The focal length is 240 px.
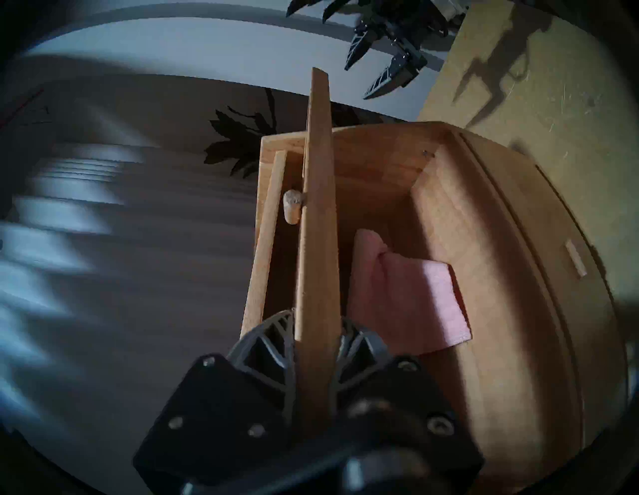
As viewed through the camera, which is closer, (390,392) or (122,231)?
(390,392)

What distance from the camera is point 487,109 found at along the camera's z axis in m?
0.42

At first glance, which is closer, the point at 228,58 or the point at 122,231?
the point at 228,58

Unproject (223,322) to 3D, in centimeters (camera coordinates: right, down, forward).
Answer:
(-38.8, 31.7, 98.2)

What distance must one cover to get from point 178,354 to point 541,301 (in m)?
1.08

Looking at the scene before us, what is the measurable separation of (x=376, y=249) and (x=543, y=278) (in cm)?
20.7

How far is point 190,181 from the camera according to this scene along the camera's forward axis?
1418 millimetres

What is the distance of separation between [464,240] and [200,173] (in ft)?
5.24

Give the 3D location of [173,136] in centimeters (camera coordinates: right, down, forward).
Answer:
(-102.7, -79.3, 161.8)

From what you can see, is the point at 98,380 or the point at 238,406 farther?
the point at 98,380

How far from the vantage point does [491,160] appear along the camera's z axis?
0.837ft

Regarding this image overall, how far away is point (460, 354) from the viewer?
22.2 cm

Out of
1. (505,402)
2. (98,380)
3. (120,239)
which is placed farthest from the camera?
(120,239)

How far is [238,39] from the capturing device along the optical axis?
2.304ft

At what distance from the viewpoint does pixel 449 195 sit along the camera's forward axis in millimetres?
279

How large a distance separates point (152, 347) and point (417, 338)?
101.5 centimetres

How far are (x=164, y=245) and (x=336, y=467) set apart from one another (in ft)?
4.33

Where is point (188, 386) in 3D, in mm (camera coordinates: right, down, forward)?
(-38, 41, 65)

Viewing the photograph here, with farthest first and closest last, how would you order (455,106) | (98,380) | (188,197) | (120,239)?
(188,197), (120,239), (98,380), (455,106)

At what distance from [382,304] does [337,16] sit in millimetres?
1507

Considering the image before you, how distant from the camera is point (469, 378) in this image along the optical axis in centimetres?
20.4

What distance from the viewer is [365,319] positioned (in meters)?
0.32

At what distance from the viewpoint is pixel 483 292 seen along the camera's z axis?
21.0 cm
